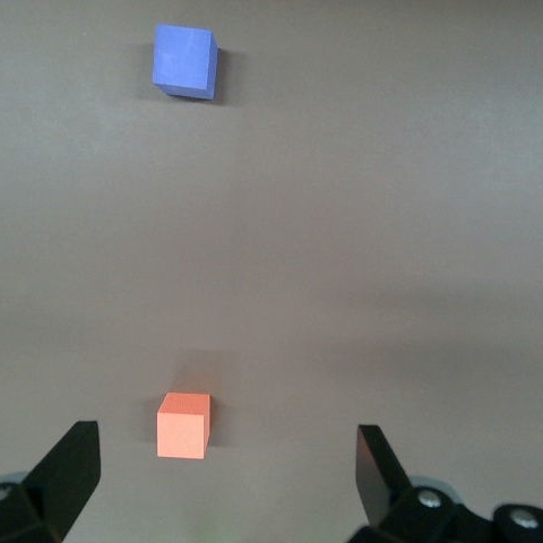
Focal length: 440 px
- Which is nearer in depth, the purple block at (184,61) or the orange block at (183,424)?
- The purple block.
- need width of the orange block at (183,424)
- ~6.8 centimetres.
